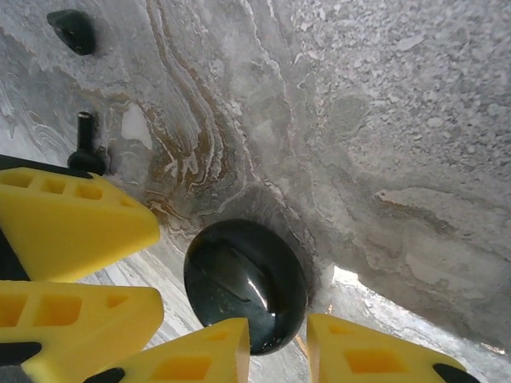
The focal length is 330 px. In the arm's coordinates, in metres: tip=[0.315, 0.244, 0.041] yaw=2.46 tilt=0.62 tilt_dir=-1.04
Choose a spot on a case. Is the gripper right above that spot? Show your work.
Case: at (244, 284)
Going straight down, the gripper lands at: (297, 312)
Error right in the picture ≈ -0.016 m
Error up in the picture ≈ 0.008 m
Picture right, in the arm's axes = (cos(yaw), sin(yaw)) = (cos(2.46), sin(2.46)) = (-0.777, 0.630)
Picture up, in the arm's axes = (-sin(yaw), cos(yaw)) = (-0.630, -0.777)
Move = error right · picture right + error up · picture up = -0.016 · (-0.777, 0.630) + 0.008 · (-0.630, -0.777) = (0.007, -0.016) m
Goal = tip + move = (0.315, 0.244) + (0.007, -0.016) = (0.322, 0.228) m
Distance to move = √(0.007² + (-0.016)²) = 0.017 m
Lined up (within 0.02 m)? 0.017 < 0.02, so yes
